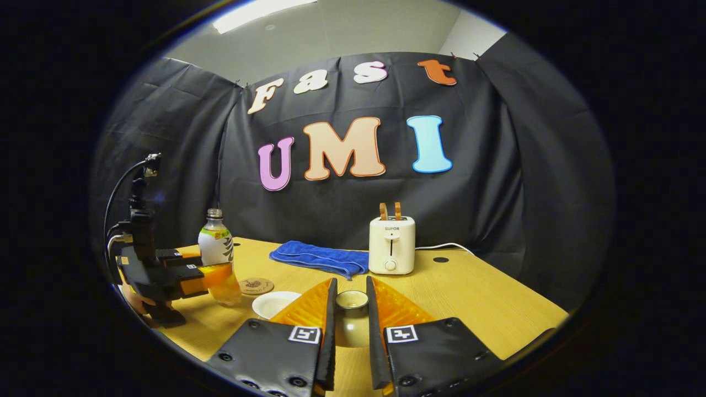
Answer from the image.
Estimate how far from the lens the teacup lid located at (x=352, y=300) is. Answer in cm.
11.4 cm
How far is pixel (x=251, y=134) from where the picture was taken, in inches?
41.7 in
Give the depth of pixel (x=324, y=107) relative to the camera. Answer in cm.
89.2 cm
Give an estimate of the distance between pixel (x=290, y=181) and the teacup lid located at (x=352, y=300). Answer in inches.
35.6 in
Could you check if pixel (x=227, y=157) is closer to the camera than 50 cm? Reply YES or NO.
NO
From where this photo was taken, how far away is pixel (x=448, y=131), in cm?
66.6 cm
